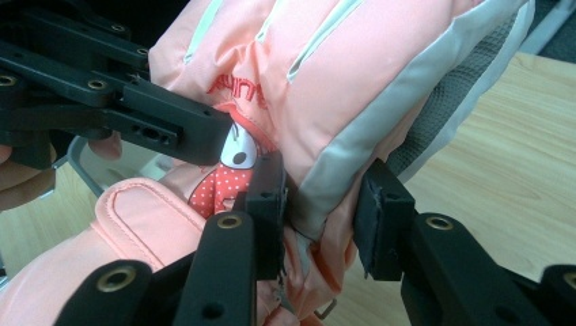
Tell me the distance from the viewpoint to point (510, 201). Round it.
It's about 0.26 metres away.

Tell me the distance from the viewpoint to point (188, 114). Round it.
It's about 0.11 metres away.

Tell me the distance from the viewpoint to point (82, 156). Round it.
It's about 0.32 metres away.

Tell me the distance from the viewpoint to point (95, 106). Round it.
It's about 0.10 metres away.

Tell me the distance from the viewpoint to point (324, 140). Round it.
It's about 0.08 metres away.

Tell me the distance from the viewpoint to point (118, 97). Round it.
It's about 0.10 metres away.

